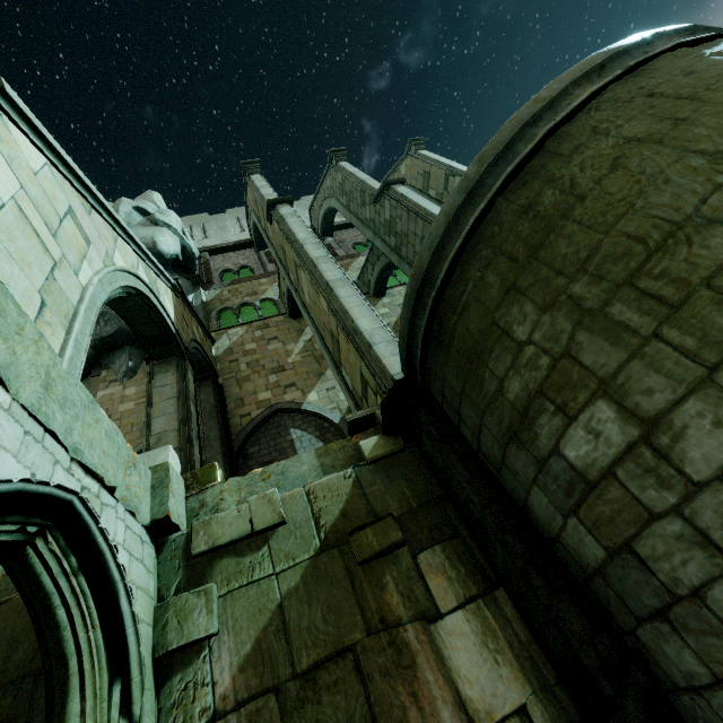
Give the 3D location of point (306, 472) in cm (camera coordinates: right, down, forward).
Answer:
(-77, 156, 508)

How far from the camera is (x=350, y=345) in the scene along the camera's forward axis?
7.31 meters

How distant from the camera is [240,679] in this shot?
131 inches

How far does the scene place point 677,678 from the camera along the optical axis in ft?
8.11

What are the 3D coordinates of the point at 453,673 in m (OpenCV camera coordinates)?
(0.84, 2.86, 3.30)

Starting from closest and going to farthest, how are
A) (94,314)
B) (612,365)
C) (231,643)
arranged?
1. (612,365)
2. (231,643)
3. (94,314)

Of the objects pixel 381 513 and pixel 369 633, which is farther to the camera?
pixel 381 513

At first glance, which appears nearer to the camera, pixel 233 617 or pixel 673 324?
pixel 673 324

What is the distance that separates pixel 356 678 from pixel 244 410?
1035 cm

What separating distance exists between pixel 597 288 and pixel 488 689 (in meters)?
3.56

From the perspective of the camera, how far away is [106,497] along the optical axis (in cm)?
339

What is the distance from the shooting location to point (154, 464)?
4785mm

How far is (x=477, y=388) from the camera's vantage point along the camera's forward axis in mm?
3795

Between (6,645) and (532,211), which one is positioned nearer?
(532,211)

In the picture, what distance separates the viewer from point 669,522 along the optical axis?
2260 millimetres

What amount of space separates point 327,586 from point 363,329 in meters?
4.23

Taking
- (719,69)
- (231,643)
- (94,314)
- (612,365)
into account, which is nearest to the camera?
(612,365)

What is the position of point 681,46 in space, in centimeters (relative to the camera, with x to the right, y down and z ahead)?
(296, -290, 334)

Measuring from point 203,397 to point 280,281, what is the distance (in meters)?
6.58

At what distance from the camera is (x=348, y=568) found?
157 inches

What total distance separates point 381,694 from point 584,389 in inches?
125

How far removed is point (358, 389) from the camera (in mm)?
7750

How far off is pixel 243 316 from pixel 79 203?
1621 cm
